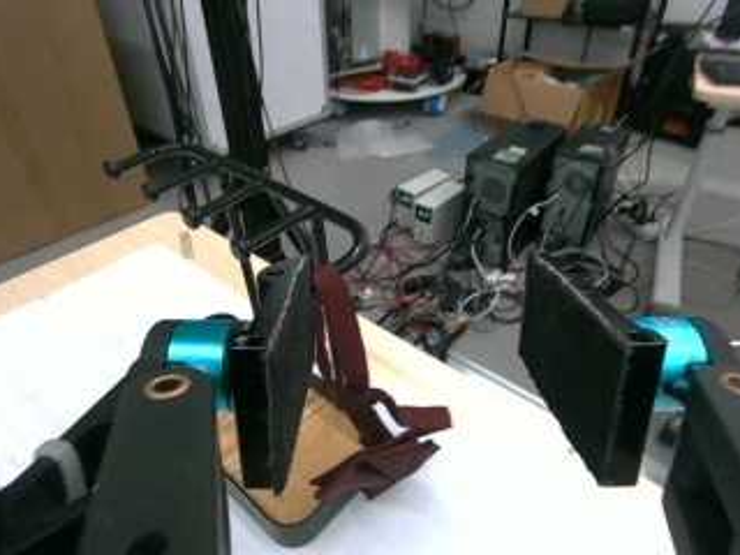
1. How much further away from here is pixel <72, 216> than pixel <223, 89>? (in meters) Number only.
0.55
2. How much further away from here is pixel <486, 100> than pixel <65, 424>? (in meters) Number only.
2.11
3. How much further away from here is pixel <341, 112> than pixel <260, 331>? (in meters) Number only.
2.73
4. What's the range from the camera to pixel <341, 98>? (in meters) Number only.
2.68
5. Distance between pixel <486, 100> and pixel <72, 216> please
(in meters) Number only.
1.91
